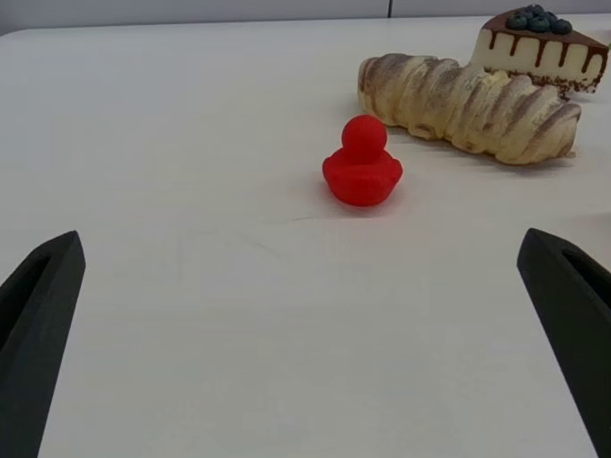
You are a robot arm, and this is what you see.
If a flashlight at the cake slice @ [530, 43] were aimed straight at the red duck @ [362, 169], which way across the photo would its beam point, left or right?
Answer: Left
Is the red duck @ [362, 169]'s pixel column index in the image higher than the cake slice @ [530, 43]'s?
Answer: No
